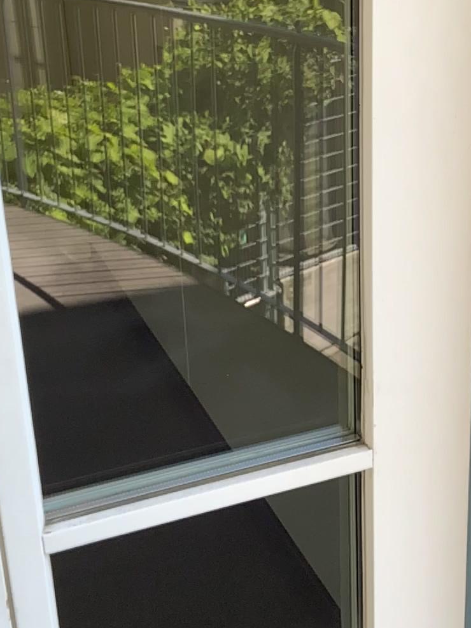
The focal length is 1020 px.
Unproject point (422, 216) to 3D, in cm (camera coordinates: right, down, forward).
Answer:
(19, -10, 105)

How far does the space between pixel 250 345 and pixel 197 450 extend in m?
0.71

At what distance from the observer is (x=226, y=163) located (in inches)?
89.2

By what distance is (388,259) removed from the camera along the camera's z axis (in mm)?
1056

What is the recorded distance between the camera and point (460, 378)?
3.80ft

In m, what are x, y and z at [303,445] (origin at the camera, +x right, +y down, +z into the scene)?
(0.08, 0.14, 1.15)

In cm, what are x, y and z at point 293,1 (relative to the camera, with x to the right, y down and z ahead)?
(10, -55, 176)

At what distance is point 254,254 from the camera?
2.25 meters

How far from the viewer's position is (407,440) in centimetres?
116

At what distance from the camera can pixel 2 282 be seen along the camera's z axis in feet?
3.04

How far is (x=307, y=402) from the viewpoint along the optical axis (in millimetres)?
2228

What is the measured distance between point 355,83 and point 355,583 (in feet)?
2.11

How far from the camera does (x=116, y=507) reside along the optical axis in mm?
1096

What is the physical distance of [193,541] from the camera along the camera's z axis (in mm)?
2470
